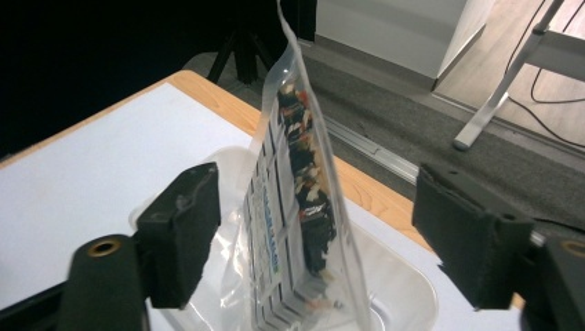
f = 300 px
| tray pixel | column 407, row 290 |
